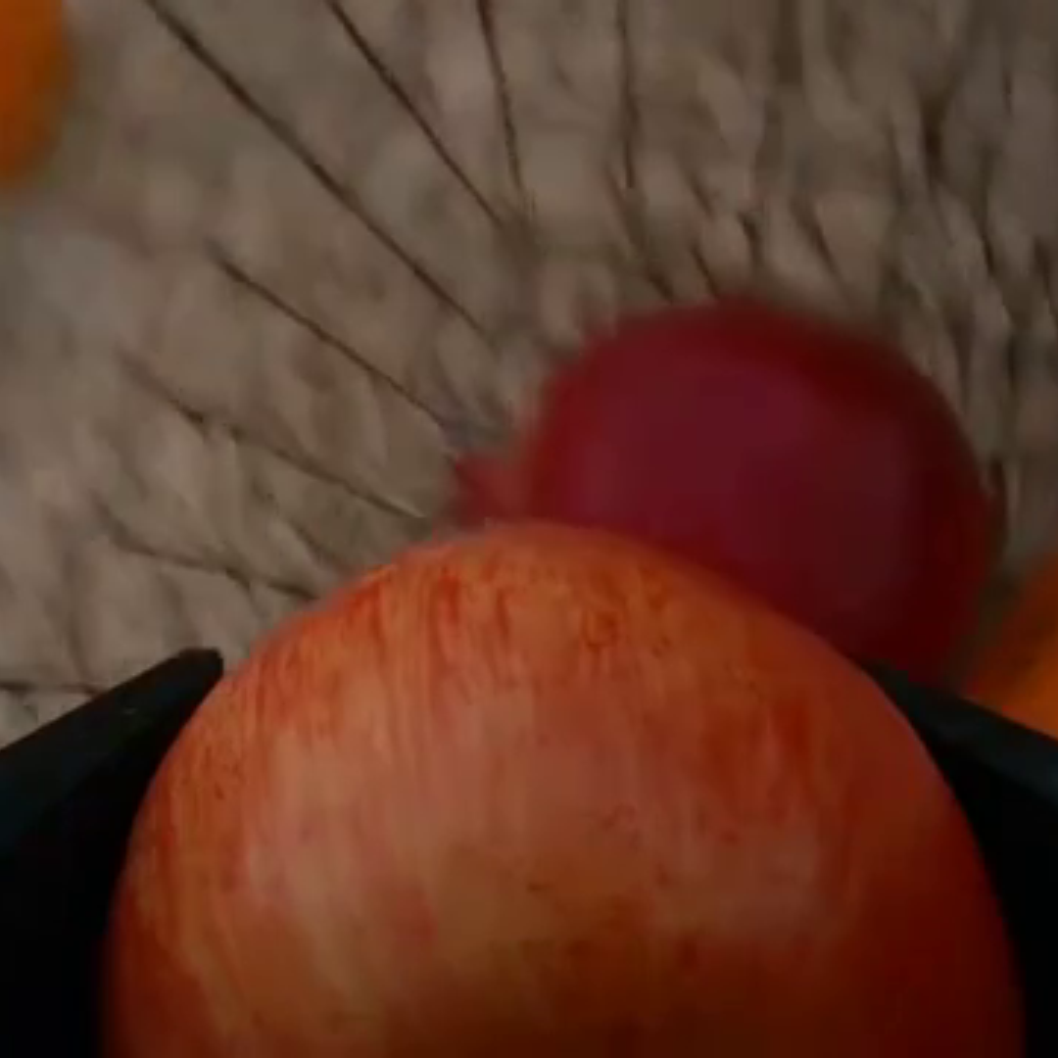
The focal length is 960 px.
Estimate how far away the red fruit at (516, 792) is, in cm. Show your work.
True span ≈ 6.4 cm
Opposite edges: (151, 792), (947, 792)
Span in the image = 947 - 151 = 796 px
Depth = focal length · true span / span in the image = 960 · 6.4 / 796 = 7.7 cm
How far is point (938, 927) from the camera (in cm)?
6.9
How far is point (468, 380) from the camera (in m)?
0.242
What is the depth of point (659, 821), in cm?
7.0
